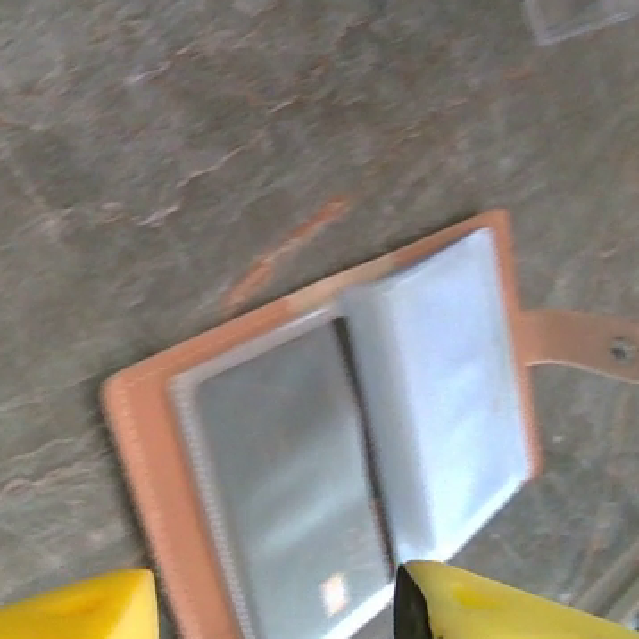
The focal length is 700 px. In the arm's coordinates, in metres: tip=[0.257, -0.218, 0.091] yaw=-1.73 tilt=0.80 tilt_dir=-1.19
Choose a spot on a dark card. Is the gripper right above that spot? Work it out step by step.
Dark card: at (284, 498)
Going straight down, the gripper lands at: (41, 482)
Offset right in the picture ≈ 0.058 m
Offset up in the picture ≈ -0.013 m
Picture right, in the arm's axes = (cos(yaw), sin(yaw)) = (cos(-1.73), sin(-1.73)) = (-0.159, -0.987)
Picture up, in the arm's axes = (-sin(yaw), cos(yaw)) = (0.987, -0.159)
Move = offset right × picture right + offset up × picture up = 0.058 × (-0.159, -0.987) + (-0.013) × (0.987, -0.159) = (-0.022, -0.055) m
New position = tip + move = (0.257, -0.218) + (-0.022, -0.055) = (0.235, -0.273) m
Distance to move = √((-0.022)² + (-0.055)²) = 0.059 m
Lined up (within 0.02 m)? 0.059 ≥ 0.02, so no
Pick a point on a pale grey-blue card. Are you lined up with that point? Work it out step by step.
Pale grey-blue card: at (445, 391)
Going straight down, the gripper lands at: (41, 482)
Offset right in the picture ≈ 0.122 m
Offset up in the picture ≈ 0.008 m
Picture right, in the arm's axes = (cos(yaw), sin(yaw)) = (cos(-1.73), sin(-1.73)) = (-0.159, -0.987)
Picture up, in the arm's axes = (-sin(yaw), cos(yaw)) = (0.987, -0.159)
Move = offset right × picture right + offset up × picture up = 0.122 × (-0.159, -0.987) + 0.008 × (0.987, -0.159) = (-0.012, -0.122) m
New position = tip + move = (0.257, -0.218) + (-0.012, -0.122) = (0.245, -0.340) m
Distance to move = √((-0.012)² + (-0.122)²) = 0.123 m
Lined up (within 0.02 m)? 0.123 ≥ 0.02, so no
